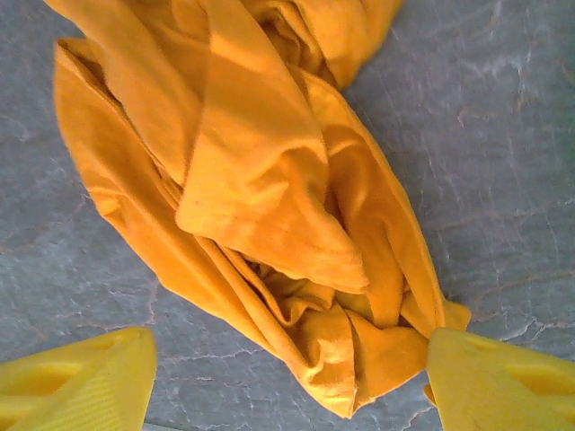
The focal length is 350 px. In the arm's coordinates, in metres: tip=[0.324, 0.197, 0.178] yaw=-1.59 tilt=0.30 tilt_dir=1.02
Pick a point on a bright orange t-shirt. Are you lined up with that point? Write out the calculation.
Bright orange t-shirt: at (260, 197)
Going straight down, the gripper lands at: (349, 203)
Offset right in the picture ≈ -0.048 m
Offset up in the picture ≈ 0.009 m
Picture right, in the arm's axes = (cos(yaw), sin(yaw)) = (cos(-1.59), sin(-1.59)) = (-0.019, -1.000)
Picture up, in the arm's axes = (-sin(yaw), cos(yaw)) = (1.000, -0.019)
Move = offset right × picture right + offset up × picture up = -0.048 × (-0.019, -1.000) + 0.009 × (1.000, -0.019) = (0.010, 0.048) m
Target = tip + move = (0.324, 0.197) + (0.010, 0.048) = (0.334, 0.245) m
Length of the move = √(0.010² + 0.048²) = 0.049 m
Lined up (within 0.02 m)? 0.049 ≥ 0.02, so no
